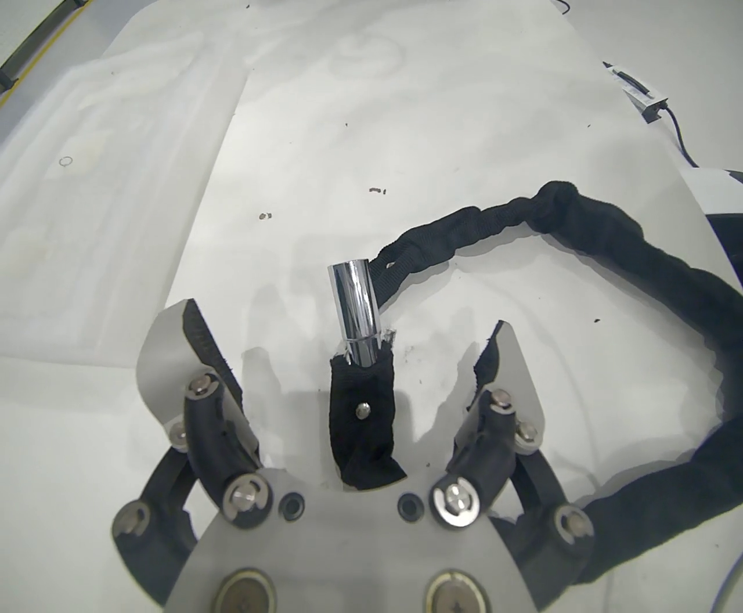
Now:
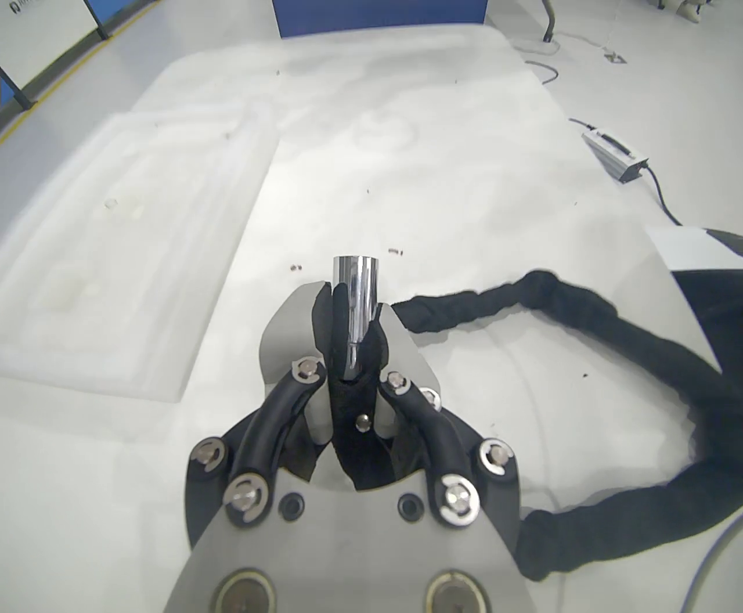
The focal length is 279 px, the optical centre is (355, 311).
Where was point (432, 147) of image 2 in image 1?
[421, 70]
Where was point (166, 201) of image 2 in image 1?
[119, 150]
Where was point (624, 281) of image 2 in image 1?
[646, 212]
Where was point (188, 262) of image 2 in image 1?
[139, 213]
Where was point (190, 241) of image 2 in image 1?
[140, 189]
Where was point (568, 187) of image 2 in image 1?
[580, 107]
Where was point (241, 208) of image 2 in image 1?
[203, 152]
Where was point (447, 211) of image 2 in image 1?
[439, 140]
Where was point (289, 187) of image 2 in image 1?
[258, 126]
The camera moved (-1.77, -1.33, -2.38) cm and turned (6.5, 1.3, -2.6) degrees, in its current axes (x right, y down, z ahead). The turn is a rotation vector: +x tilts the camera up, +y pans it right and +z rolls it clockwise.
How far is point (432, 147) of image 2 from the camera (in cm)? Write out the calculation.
Match in image 1: (421, 70)
Lens distortion: too large to triangulate
Depth by eye ~ 28.8 cm
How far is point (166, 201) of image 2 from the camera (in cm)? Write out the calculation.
Match in image 1: (119, 150)
Lens distortion: too large to triangulate
Depth by eye ~ 23.6 cm
